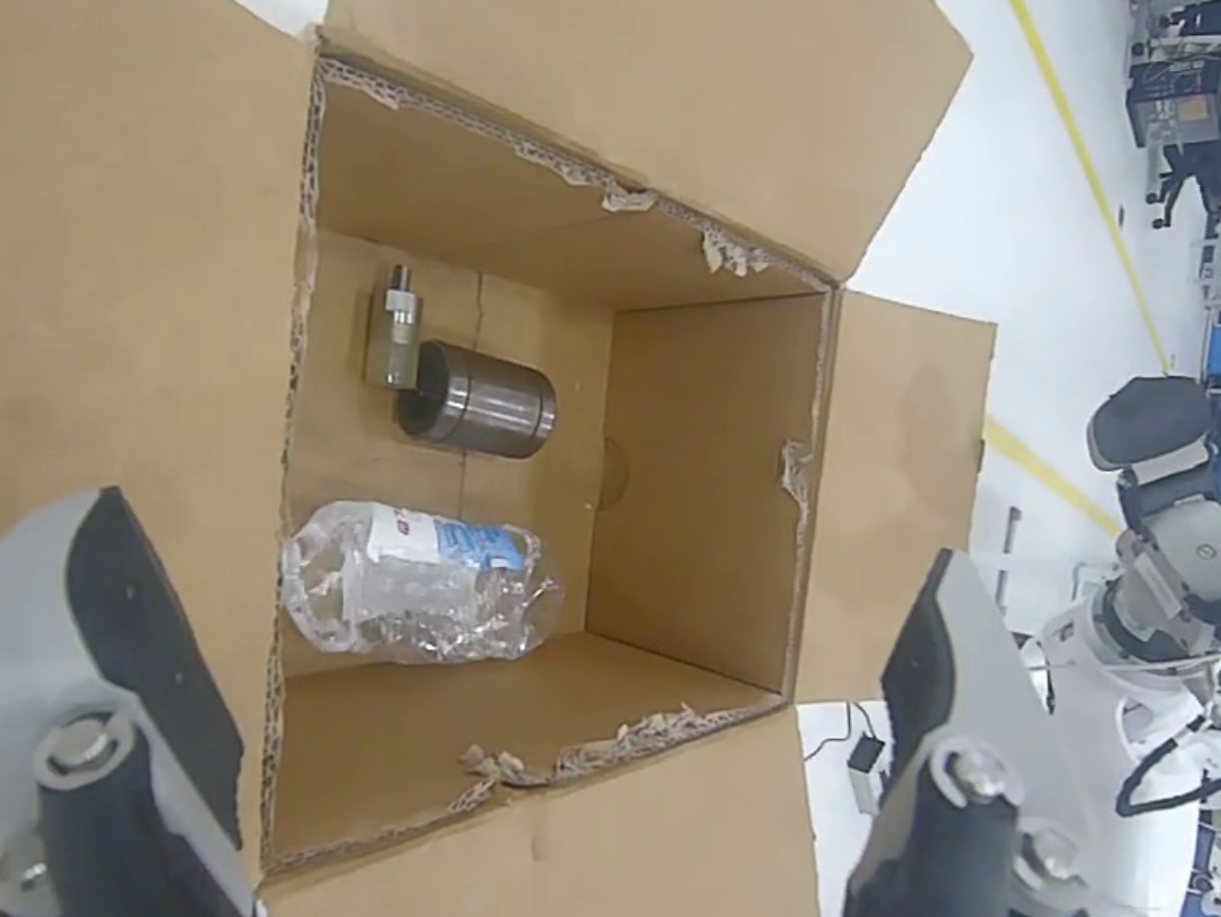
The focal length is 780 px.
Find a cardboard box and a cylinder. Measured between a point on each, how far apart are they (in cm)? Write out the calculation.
Cardboard box: pixel (7, 221), depth ≈ 14.7 cm
Cylinder: pixel (467, 399), depth ≈ 38.8 cm
Offset in the image plane ≈ 6.0 cm
Depth offset = 38.8 - 14.7 = 24.1 cm
Distance = √(offset in the image plane² + depth offset²) = √(6.0² + 24.1²) = 24.8 cm
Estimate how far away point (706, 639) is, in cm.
46.6
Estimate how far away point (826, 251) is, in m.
0.38
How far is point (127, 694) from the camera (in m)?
0.08
